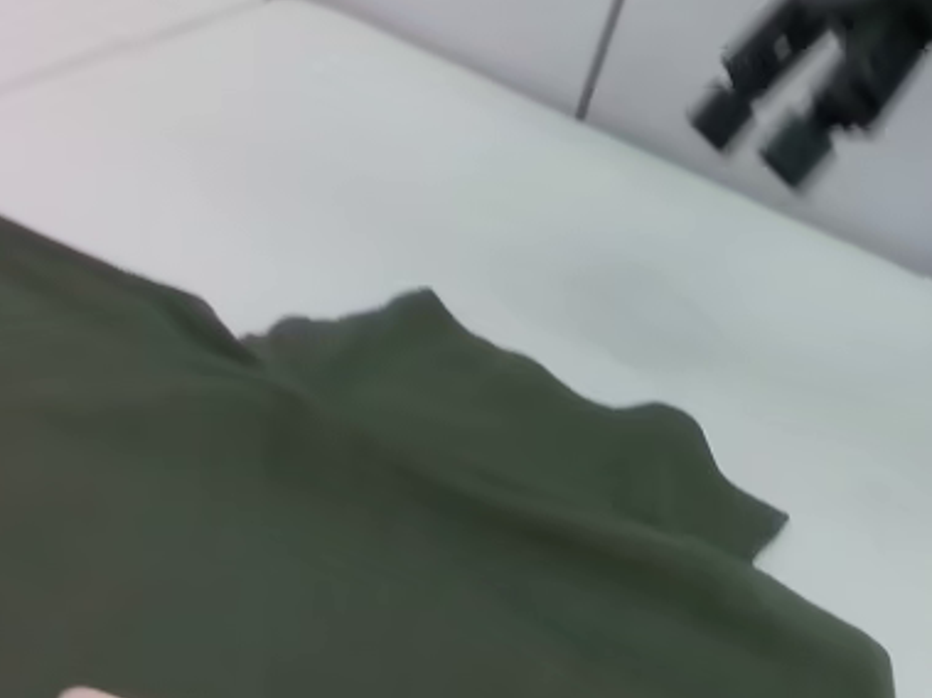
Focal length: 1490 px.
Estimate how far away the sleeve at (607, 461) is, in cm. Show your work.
Actual size ≈ 18.2 cm
Edges: (317, 322), (770, 539)
Apparent size = sqrt((770 - 317)^2 + (539 - 322)^2) = 502 px
Depth = focal length * actual size / apparent size = 1490 * 18.2 / 502 = 54.0 cm
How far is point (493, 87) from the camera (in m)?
0.825
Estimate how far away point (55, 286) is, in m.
0.513
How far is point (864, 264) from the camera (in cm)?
78.9
